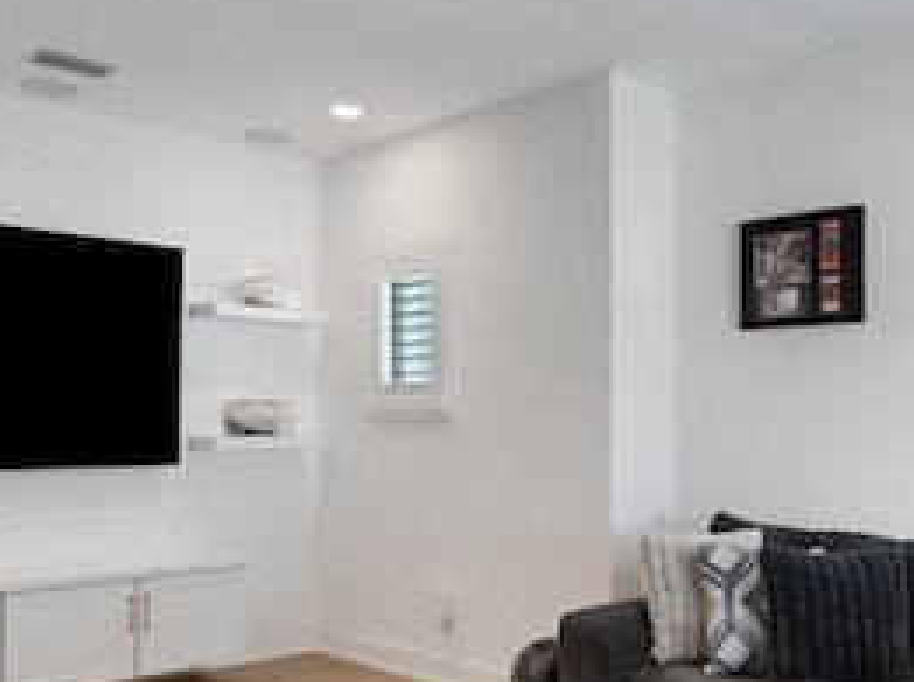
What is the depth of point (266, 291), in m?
4.992
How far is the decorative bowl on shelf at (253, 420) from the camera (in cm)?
508.2
